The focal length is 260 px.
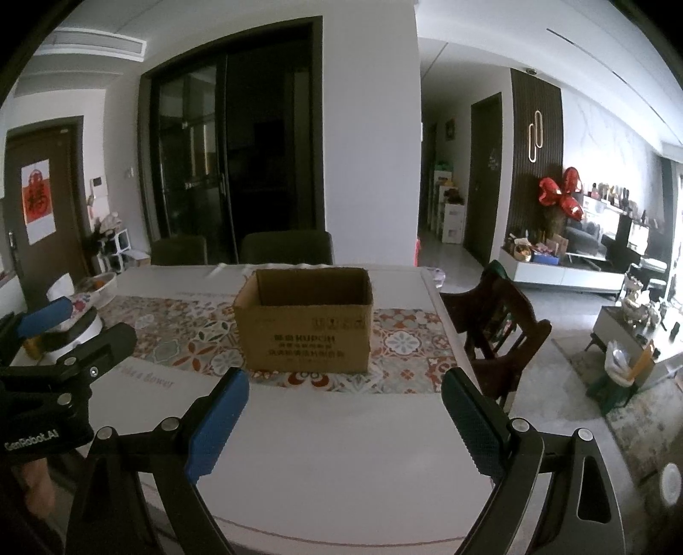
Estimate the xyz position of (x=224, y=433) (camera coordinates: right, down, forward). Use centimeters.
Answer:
(-4.8, 5.5, 8.5)

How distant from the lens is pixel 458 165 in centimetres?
338.4

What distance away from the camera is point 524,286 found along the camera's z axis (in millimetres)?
2147

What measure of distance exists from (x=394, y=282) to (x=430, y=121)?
14.916 feet

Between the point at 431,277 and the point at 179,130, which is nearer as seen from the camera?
the point at 431,277

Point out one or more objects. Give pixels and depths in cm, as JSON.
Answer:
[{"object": "wooden chair", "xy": [500, 329], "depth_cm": 67.4}]

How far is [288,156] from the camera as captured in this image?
1591 mm

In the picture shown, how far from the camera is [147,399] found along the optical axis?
0.373 m

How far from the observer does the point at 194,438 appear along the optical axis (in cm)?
6.5

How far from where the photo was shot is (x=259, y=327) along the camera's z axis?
417mm

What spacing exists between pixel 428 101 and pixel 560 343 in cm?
405.9

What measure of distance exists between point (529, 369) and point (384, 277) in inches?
48.72

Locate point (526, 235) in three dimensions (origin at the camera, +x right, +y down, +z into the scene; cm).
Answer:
(177.9, -58.5, 210.6)

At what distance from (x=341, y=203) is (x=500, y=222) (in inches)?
72.38

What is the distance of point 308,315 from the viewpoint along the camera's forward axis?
1.325 ft

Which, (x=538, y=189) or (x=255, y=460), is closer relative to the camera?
(x=255, y=460)

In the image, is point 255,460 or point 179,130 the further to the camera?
point 179,130

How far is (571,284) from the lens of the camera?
198.8 cm
